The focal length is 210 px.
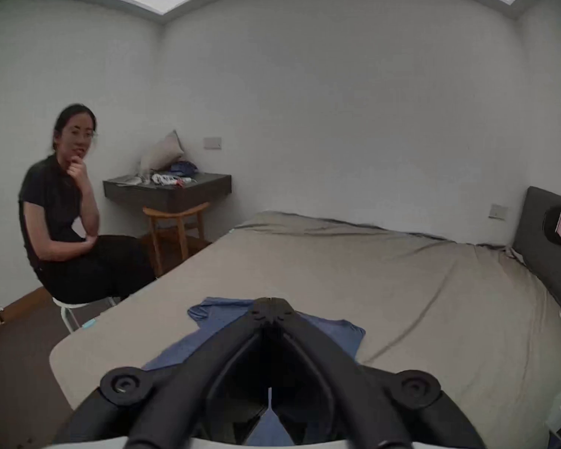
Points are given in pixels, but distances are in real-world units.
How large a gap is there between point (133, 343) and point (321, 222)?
119.7 cm

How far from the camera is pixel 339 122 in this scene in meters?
1.172

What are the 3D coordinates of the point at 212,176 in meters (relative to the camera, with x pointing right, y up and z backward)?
(-0.508, 0.358, -1.484)

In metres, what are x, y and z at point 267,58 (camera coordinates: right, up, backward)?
(-0.079, 1.144, -1.150)

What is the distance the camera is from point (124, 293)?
26.00 inches

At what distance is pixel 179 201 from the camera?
109.6 cm

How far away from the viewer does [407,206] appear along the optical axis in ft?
3.928

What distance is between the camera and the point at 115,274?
0.640 meters

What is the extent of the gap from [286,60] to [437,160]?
1.174 meters

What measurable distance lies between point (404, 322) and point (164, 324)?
2.392 ft

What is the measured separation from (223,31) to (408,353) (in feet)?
7.073

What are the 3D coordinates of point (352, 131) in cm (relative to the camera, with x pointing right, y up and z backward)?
(44.9, 56.4, -116.6)

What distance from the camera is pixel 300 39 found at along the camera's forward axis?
103.0cm

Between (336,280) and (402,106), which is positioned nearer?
(336,280)

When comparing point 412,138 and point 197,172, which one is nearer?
point 412,138

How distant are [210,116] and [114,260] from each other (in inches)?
50.42

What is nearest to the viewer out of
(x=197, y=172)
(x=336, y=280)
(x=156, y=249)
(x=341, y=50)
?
(x=336, y=280)

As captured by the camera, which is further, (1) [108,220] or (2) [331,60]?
(1) [108,220]

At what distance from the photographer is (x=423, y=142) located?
3.377 feet

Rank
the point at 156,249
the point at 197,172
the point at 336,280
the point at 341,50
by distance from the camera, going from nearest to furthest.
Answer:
1. the point at 336,280
2. the point at 341,50
3. the point at 156,249
4. the point at 197,172

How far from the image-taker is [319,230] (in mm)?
1234

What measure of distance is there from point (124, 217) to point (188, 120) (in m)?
1.075

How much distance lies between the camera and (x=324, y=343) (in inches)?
2.90
